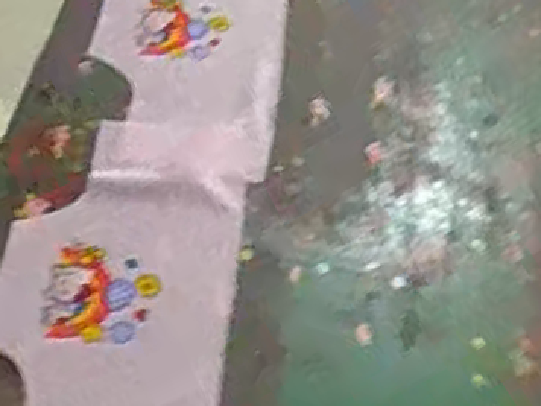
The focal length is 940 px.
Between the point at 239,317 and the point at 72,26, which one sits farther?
the point at 72,26

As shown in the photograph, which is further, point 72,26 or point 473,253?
point 72,26

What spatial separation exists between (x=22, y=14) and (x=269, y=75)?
300 millimetres

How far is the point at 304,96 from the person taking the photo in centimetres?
80.1

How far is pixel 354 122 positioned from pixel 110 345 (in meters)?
0.284

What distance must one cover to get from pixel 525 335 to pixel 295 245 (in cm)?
17.3

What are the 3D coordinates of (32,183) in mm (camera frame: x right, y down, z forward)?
(-182, -15, 705)

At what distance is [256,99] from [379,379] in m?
0.264

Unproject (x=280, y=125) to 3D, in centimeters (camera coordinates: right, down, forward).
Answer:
(0.8, -6.4, 77.8)

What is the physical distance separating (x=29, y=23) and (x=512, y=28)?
48.0cm

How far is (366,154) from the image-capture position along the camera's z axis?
2.519 feet

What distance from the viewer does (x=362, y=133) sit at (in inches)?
30.82

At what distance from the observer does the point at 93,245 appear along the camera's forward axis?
0.683m

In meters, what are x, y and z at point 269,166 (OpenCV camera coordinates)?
(-0.001, -0.029, 0.753)

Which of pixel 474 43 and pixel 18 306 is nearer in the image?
pixel 18 306

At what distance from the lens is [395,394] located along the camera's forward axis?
2.118 ft

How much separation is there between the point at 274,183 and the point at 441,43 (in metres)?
0.231

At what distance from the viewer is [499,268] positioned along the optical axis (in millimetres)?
721

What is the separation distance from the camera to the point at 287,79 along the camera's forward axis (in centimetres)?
81.1

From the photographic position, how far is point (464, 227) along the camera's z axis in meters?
0.739

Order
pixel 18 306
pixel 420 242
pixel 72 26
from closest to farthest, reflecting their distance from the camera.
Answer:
pixel 18 306 → pixel 420 242 → pixel 72 26

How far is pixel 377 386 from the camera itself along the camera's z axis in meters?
0.648

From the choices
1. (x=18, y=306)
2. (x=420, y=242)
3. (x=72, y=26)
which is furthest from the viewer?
(x=72, y=26)
